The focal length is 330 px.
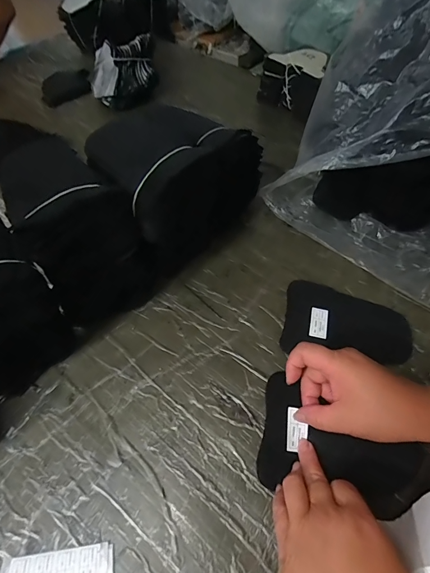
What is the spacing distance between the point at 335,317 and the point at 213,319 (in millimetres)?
157

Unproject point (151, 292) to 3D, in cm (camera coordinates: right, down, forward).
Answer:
(-8.7, 0.9, 45.3)

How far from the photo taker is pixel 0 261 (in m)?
0.29

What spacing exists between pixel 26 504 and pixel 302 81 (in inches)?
29.30

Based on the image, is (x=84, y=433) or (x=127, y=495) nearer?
(x=127, y=495)

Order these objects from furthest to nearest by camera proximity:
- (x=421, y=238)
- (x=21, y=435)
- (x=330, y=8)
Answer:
(x=330, y=8) > (x=421, y=238) > (x=21, y=435)

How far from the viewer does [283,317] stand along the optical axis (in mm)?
433

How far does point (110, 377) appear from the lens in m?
0.40

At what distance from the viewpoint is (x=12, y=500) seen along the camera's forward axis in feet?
1.08

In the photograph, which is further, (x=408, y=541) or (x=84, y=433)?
(x=84, y=433)

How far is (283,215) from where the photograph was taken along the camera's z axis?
516mm

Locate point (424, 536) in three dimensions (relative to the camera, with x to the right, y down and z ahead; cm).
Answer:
(15.0, 18.0, 23.8)

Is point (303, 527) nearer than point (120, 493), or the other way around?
point (303, 527)

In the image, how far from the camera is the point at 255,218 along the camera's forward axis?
532 millimetres

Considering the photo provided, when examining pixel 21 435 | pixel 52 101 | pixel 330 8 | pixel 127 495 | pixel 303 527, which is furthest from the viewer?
pixel 52 101

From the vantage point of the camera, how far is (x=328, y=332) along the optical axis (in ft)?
1.35

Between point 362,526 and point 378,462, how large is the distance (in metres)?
0.10

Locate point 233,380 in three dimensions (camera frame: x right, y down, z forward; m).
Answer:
(0.022, 0.111, 0.391)

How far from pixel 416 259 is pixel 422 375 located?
0.17 metres

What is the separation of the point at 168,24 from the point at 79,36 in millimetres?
242

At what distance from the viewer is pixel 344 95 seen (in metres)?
0.45

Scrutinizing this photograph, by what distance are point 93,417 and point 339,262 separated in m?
0.38

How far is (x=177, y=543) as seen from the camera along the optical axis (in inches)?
12.10
